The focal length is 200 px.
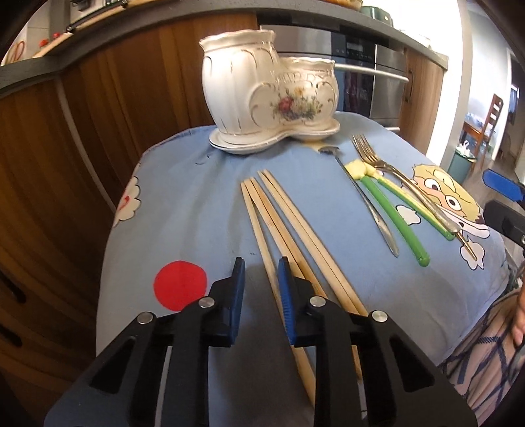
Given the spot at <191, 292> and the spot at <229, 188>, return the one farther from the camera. The spot at <229, 188> is deeper.
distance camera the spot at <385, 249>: The depth is 13.3cm.
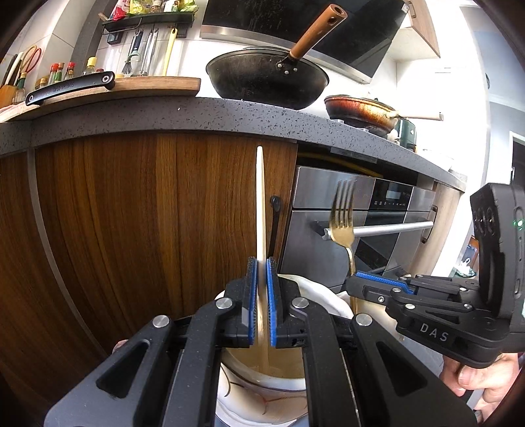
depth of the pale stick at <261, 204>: Depth: 14.2cm.
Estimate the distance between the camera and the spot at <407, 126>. That's 81.9cm.
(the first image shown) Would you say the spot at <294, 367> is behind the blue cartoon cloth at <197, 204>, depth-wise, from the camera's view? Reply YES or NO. NO
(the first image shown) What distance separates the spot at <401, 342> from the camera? 4.8cm from the camera.
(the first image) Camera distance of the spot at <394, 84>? Roughly 50.2cm from the viewpoint.
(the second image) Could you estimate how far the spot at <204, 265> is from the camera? I'd say 33.6cm.
